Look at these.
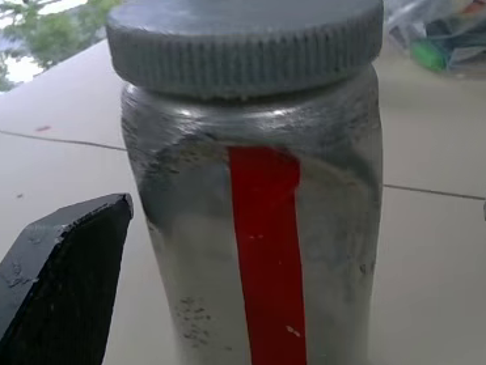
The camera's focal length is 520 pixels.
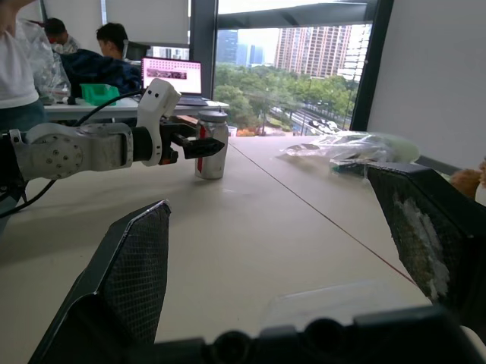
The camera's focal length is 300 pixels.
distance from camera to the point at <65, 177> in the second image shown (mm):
346
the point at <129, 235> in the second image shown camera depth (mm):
75
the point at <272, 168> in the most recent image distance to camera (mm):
590
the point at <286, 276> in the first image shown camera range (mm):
96
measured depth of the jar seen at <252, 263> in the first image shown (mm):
94
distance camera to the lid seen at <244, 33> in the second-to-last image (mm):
74
